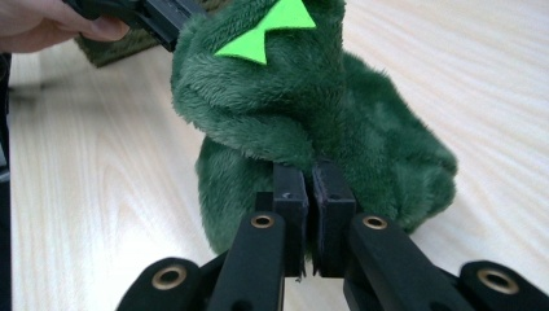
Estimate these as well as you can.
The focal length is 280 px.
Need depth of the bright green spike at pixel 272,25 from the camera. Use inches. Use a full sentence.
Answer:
From where the picture was taken, the bright green spike at pixel 272,25 is about 3.4 in away.
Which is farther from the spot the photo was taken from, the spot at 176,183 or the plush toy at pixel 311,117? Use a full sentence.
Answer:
Of the spot at 176,183 and the plush toy at pixel 311,117, the one farther from the camera is the spot at 176,183.
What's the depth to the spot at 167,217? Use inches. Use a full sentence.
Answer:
Looking through the camera, the spot at 167,217 is about 7.2 in away.
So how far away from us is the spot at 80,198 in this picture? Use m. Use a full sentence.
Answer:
In this image, the depth of the spot at 80,198 is roughly 0.200 m.
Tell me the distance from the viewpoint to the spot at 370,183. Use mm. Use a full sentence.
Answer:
Relative to the camera, the spot at 370,183 sits at a depth of 107 mm.
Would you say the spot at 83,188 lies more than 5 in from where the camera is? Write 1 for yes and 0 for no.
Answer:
1
